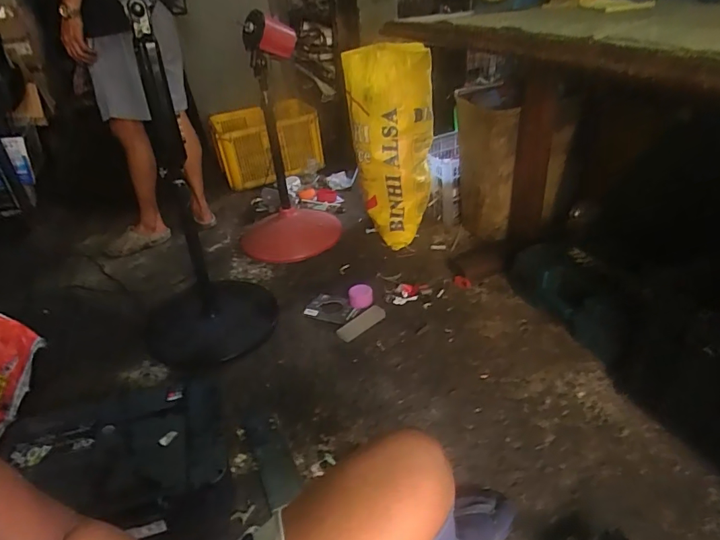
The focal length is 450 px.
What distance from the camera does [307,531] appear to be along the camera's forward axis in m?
0.395

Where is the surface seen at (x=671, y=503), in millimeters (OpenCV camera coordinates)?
(578, 433, 842)

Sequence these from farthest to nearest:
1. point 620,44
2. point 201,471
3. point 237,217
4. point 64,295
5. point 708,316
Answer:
point 237,217 → point 64,295 → point 708,316 → point 201,471 → point 620,44

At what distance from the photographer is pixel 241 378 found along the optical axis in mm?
1186

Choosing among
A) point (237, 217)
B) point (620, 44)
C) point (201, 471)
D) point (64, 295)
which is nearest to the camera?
point (620, 44)

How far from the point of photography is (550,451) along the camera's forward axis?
95.3 centimetres

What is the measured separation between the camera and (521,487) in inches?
35.45

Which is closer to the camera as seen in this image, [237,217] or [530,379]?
[530,379]

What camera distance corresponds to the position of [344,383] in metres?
1.148

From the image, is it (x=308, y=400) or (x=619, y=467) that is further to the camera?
(x=308, y=400)

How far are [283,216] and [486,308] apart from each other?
0.866 metres

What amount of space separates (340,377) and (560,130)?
1029 millimetres

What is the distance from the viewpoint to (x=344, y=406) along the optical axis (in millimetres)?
1102

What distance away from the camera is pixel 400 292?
1.404 metres

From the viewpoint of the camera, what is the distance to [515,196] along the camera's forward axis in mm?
1496

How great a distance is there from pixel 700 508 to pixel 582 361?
0.365 metres

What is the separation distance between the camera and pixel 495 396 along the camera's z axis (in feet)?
3.568

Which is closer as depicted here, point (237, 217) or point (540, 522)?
point (540, 522)

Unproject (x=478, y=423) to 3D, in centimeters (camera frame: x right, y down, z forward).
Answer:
(27.0, 34.8, 103.1)

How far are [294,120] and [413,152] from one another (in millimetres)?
821

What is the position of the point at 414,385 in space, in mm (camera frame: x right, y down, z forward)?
(136, 289, 1136)

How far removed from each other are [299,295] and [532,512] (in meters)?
0.848

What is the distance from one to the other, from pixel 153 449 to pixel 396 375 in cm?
57.7
